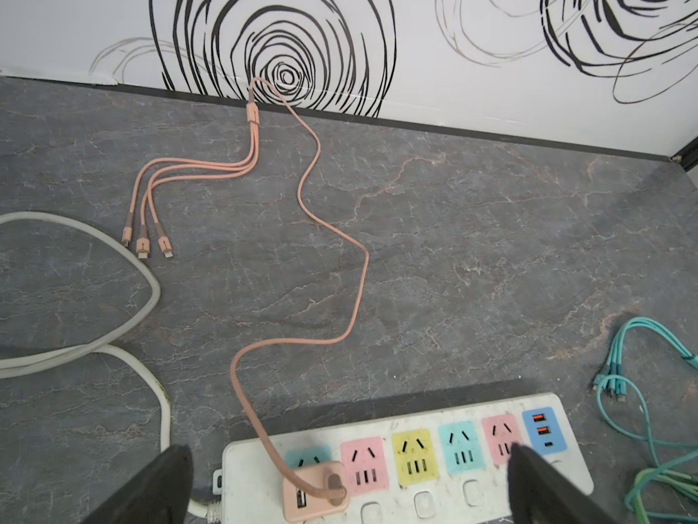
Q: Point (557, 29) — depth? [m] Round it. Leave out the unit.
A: 0.46
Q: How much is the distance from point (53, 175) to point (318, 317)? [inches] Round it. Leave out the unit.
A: 12
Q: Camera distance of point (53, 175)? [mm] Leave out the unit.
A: 355
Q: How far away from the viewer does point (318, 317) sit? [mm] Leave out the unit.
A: 340
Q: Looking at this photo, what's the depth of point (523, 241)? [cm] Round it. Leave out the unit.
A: 45
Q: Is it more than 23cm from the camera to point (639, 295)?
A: Yes.
